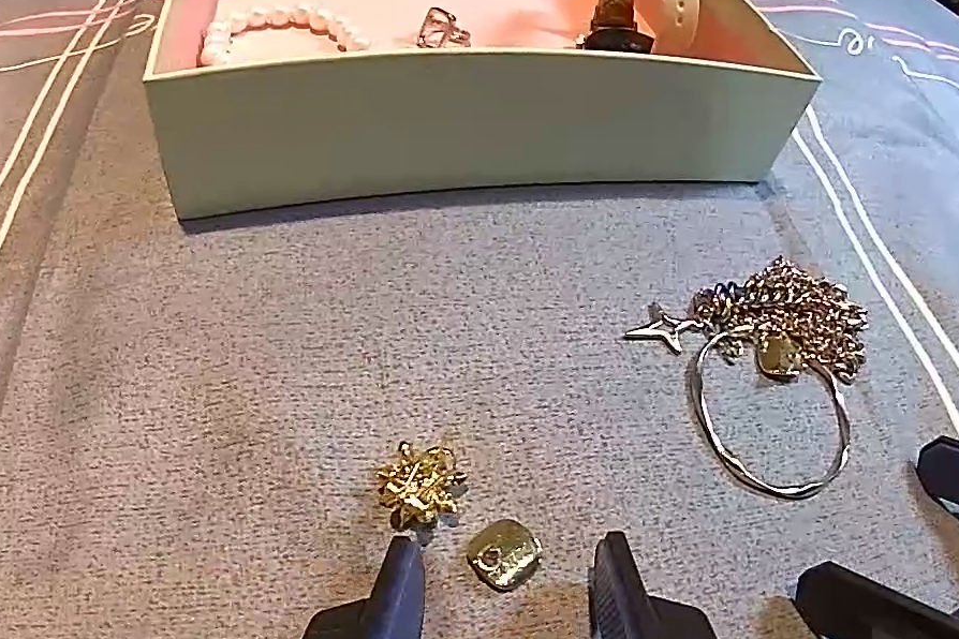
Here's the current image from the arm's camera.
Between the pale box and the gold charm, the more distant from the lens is the pale box.
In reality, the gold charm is 0.6 inches wide.
